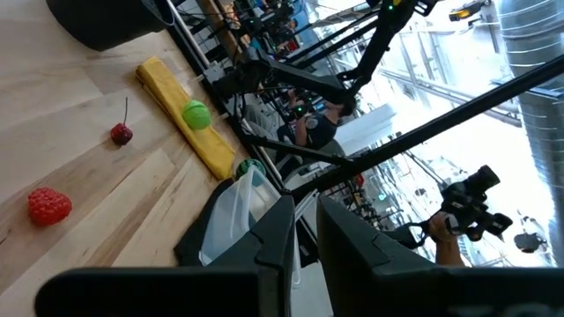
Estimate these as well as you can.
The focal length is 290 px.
**The raspberry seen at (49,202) is the destination. Which way should the green ball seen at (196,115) be pushed: left or right?**
left

**To get the green ball over to the raspberry, would it have to move closer to the camera or farther from the camera?**
closer

**Image-space vertical direction of the raspberry relative to the green ball: up or down?**
down

